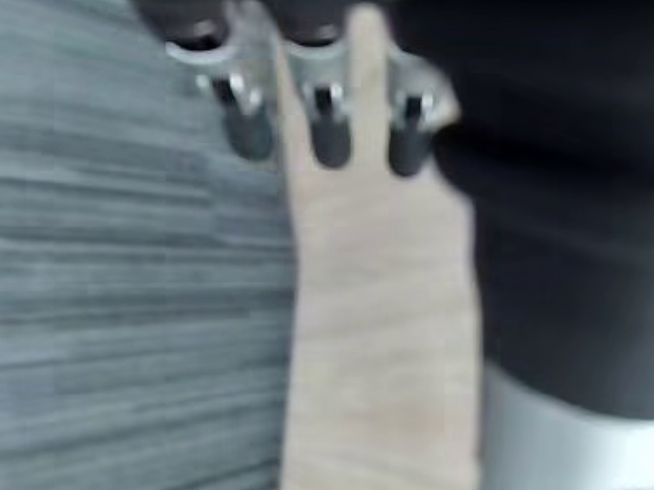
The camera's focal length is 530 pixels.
Let me know the depth of the spot at pixel (190, 187). In centimetres, please. Roughly is fine. Write numbers in words.
Answer:
Seventy centimetres.
How far into the scene is the spot at pixel (86, 421), counting from the camera, in centimetres? Roughly is fine. Write numbers in words.
Answer:
Fifty-eight centimetres.
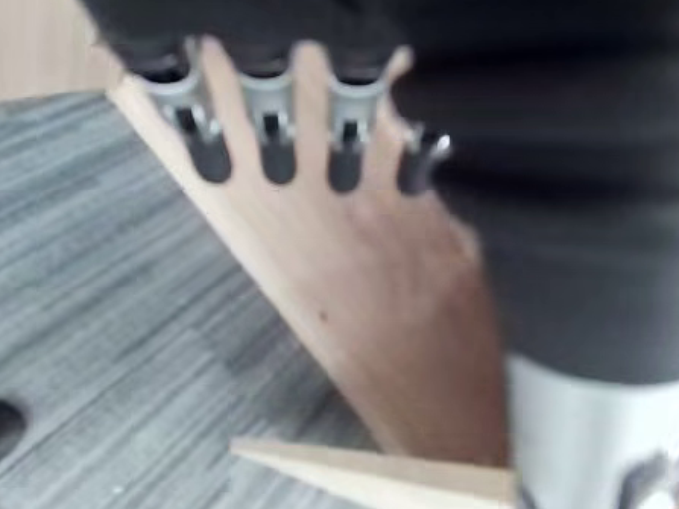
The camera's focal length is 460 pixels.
Let me know the depth of the spot at pixel (49, 310). In centimetres, please. Roughly is fine. Write numbers in words.
Answer:
Fifty-two centimetres.
How far into the scene is the spot at pixel (90, 216), counting from the camera, in centimetres? Roughly is fine. Write numbers in words.
Answer:
Fifty-seven centimetres.
